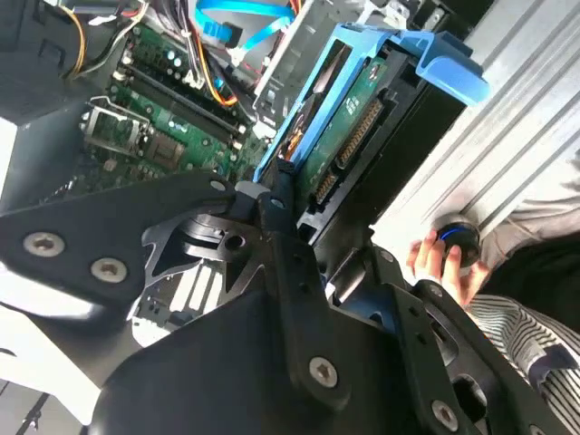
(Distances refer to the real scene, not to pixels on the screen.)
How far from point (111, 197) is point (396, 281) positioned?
0.280 feet

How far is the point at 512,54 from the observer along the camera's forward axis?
41.0 centimetres

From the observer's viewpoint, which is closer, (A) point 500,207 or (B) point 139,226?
(B) point 139,226

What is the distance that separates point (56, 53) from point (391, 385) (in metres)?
0.494

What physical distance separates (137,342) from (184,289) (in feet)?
1.343

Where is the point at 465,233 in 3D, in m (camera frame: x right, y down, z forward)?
(0.238, 0.024, 0.481)

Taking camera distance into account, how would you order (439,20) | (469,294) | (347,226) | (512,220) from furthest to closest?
(512,220) → (469,294) → (439,20) → (347,226)

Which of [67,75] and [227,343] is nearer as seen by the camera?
[227,343]

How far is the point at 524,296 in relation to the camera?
75.1cm

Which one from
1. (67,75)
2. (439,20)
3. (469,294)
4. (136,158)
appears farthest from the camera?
(469,294)

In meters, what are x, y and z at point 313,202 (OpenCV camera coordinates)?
(0.009, -0.005, 0.132)

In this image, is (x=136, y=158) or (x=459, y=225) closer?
(x=136, y=158)

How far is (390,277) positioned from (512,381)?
41 mm

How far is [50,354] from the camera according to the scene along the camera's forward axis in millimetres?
61

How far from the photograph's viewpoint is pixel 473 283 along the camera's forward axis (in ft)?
1.691

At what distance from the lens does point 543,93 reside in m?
0.430

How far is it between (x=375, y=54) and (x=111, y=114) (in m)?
0.387

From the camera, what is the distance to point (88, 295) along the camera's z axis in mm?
62

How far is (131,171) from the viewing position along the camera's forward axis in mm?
469

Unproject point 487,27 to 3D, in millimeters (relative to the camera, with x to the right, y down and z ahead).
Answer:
(222, -211, 397)

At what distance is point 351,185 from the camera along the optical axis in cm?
12.5

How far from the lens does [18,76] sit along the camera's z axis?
329 mm

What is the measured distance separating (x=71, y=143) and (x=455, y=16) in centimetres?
41.3
